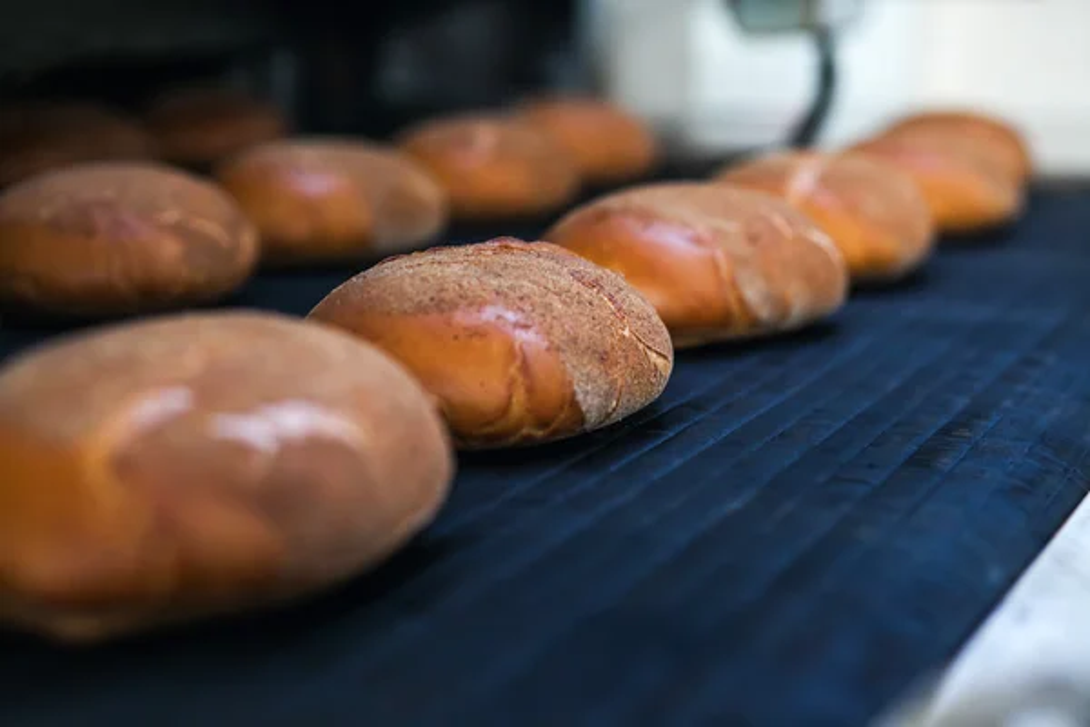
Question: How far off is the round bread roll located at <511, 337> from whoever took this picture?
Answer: 1.073 m

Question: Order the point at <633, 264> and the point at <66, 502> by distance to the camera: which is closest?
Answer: the point at <66, 502>

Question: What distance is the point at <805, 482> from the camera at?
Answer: 1.046 m

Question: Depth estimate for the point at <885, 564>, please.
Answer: 0.948 m

